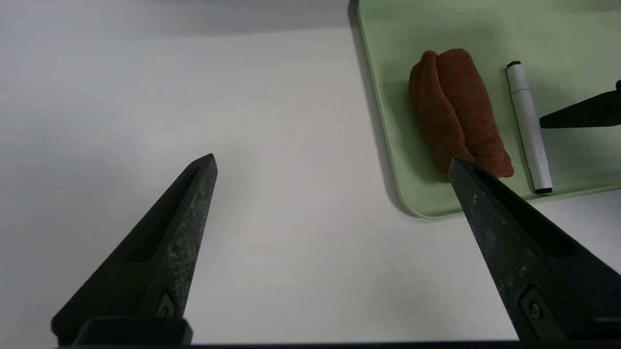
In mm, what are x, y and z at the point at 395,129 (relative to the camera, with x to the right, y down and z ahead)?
(89, -50, 327)

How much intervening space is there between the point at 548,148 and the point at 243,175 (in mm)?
337

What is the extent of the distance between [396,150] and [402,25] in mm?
153

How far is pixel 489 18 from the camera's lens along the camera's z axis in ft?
1.246

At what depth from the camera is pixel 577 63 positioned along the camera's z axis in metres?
0.383

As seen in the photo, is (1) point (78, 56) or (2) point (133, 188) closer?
(2) point (133, 188)

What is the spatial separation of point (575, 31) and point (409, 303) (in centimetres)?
40.3

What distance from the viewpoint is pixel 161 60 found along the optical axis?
0.312m

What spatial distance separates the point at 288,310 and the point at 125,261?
0.230 m

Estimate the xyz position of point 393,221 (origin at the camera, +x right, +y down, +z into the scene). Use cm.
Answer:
(8.2, 4.4, 30.7)

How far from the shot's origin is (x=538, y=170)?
1.074 feet

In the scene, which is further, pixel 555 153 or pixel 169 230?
pixel 555 153

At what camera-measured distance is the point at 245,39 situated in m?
0.330

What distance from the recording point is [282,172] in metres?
0.303

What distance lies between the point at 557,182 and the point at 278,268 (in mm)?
315

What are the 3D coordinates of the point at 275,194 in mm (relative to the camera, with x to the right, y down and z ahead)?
(-33, 17, 297)

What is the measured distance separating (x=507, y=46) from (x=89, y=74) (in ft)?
1.514

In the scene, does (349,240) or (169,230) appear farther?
(349,240)

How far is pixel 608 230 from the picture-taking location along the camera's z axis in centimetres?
33.7

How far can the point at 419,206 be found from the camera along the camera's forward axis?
312 mm

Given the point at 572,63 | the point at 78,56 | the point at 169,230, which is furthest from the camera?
the point at 572,63

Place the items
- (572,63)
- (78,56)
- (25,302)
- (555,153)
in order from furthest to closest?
1. (572,63)
2. (555,153)
3. (78,56)
4. (25,302)

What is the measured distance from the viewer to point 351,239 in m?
0.297
